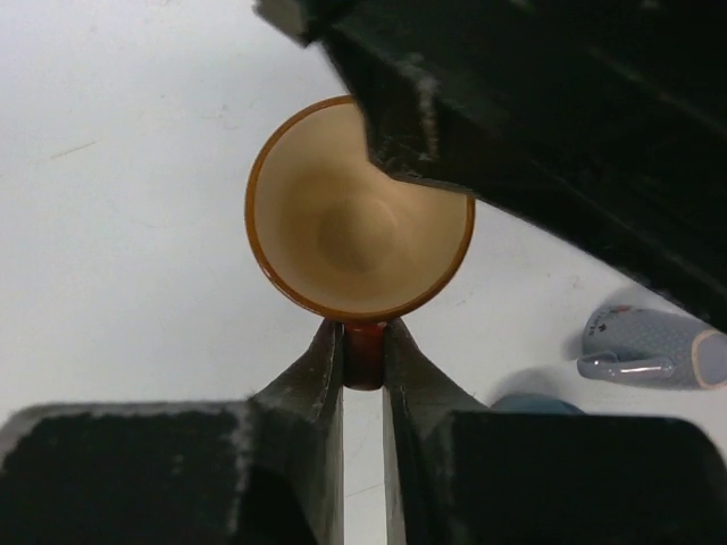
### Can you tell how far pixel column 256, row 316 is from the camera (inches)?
11.8 in.

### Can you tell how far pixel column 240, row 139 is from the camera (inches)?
11.8 in.

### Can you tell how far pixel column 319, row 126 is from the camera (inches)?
4.9 in.

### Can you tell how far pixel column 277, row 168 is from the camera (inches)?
4.9 in.

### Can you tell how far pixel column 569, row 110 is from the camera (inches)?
2.1 in.

